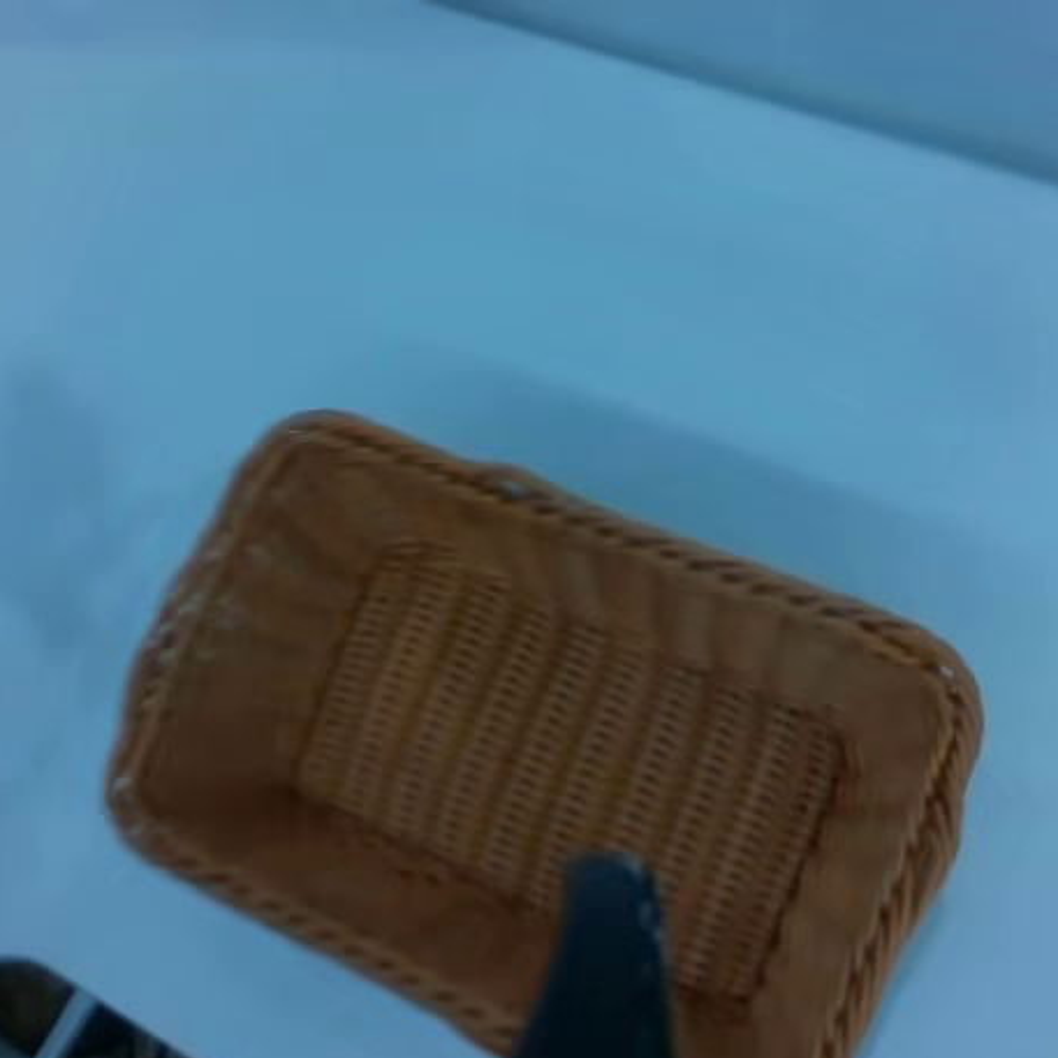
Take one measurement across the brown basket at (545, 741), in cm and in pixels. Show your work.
Actual size ~ 31.9 cm
Edges: (155, 625), (917, 920)
Size in pixels = sqrt((917 - 155)**2 + (920 - 625)**2) = 817 px
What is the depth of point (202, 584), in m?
0.595
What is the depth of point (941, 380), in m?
0.706
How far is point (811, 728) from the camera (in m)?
0.605
